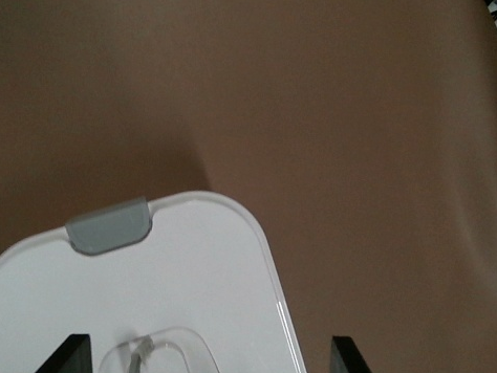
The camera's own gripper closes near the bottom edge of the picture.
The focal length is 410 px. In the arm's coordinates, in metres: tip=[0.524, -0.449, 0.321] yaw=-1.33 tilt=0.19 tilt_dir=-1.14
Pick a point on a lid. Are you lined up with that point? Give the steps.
Lid: pixel (168, 281)
Going straight down, the gripper lands at: (186, 271)
Offset right in the image ≈ -0.015 m
Offset up in the image ≈ -0.008 m
Image right, in the arm's axes = (cos(yaw), sin(yaw)) = (cos(-1.33), sin(-1.33)) = (0.238, -0.971)
Image up, in the arm's axes = (-sin(yaw), cos(yaw)) = (0.971, 0.238)
Move = offset right × image right + offset up × image up = -0.015 × (0.238, -0.971) + (-0.008) × (0.971, 0.238) = (-0.011, 0.013) m
Goal = tip + move = (0.524, -0.449) + (-0.011, 0.013) = (0.513, -0.436) m
Length of the move = √((-0.011)² + 0.013²) = 0.017 m
Lined up (within 0.02 m)? 0.017 < 0.02, so yes
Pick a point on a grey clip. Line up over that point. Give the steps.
Grey clip: pixel (99, 232)
Going straight down, the gripper lands at: (186, 271)
Offset right in the image ≈ -0.067 m
Offset up in the image ≈ 0.035 m
Image right, in the arm's axes = (cos(yaw), sin(yaw)) = (cos(-1.33), sin(-1.33)) = (0.238, -0.971)
Image up, in the arm's axes = (-sin(yaw), cos(yaw)) = (0.971, 0.238)
Move = offset right × image right + offset up × image up = -0.067 × (0.238, -0.971) + 0.035 × (0.971, 0.238) = (0.018, 0.073) m
Goal = tip + move = (0.524, -0.449) + (0.018, 0.073) = (0.542, -0.376) m
Length of the move = √(0.018² + 0.073²) = 0.075 m
Lined up already (within 0.02 m)? 0.075 ≥ 0.02, so no
